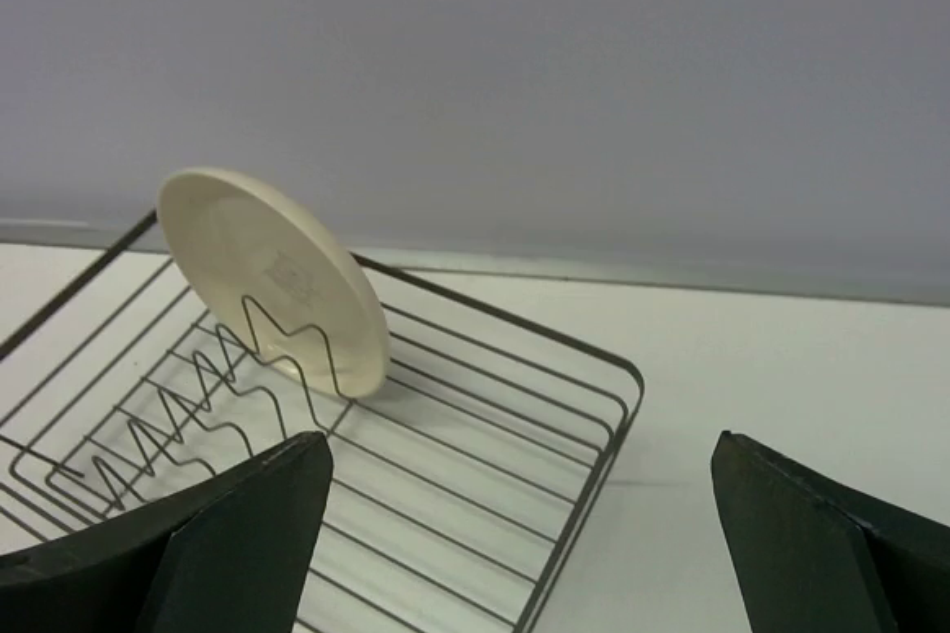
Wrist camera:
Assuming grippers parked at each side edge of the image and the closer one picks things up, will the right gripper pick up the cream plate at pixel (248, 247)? No.
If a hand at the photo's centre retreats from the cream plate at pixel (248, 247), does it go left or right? Right.
